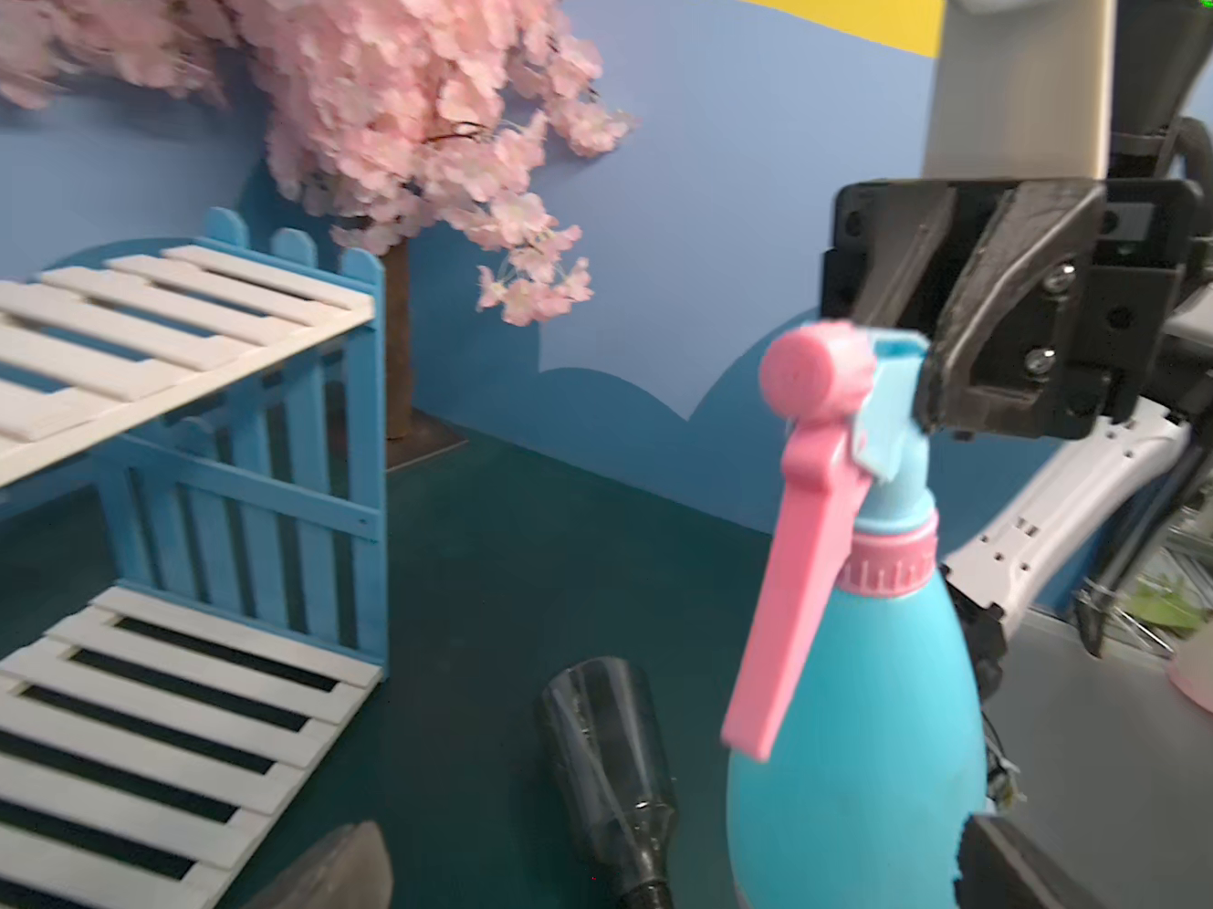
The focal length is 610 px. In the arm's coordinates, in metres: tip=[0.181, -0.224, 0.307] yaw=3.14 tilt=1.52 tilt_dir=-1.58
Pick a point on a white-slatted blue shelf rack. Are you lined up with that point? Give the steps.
White-slatted blue shelf rack: pixel (96, 780)
Going straight down, the gripper lands: below the picture
Error right in the picture: about -0.265 m
Error up in the picture: about 0.159 m
Picture right, in the arm's axes = (cos(yaw), sin(yaw)) = (cos(3.14), sin(3.14)) = (-1.000, 0.002)
Picture up, in the arm's axes = (-sin(yaw), cos(yaw)) = (-0.002, -1.000)
Move = error right * picture right + error up * picture up = -0.265 * (-1.000, 0.002) + 0.159 * (-0.002, -1.000) = (0.265, -0.160) m
New position = tip + move = (0.181, -0.224) + (0.265, -0.160) = (0.446, -0.384) m
Distance to move = sqrt(0.265^2 + (-0.160)^2) = 0.310 m
Lined up (within 0.02 m)? 0.310 >= 0.02, so no
